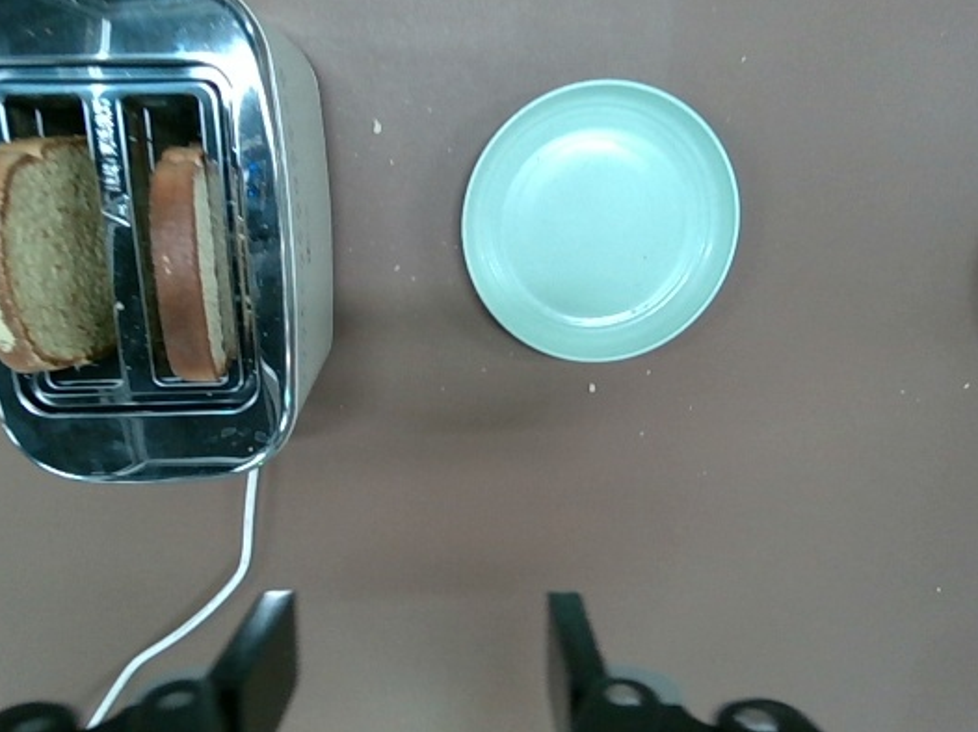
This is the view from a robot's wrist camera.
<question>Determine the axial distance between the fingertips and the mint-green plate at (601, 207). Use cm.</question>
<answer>~37.2 cm.</answer>
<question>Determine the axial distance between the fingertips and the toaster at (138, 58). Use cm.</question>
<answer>~16.8 cm.</answer>
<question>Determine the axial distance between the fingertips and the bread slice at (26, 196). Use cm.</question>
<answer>~15.3 cm.</answer>
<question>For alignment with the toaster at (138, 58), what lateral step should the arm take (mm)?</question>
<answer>Left: 135 mm.</answer>
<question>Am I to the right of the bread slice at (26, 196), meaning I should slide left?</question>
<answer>Yep.</answer>
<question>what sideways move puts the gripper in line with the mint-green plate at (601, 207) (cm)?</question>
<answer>Right: 10.8 cm.</answer>
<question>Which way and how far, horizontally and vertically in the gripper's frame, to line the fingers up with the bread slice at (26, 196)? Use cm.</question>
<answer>Left: 17.8 cm, up: 11.7 cm.</answer>
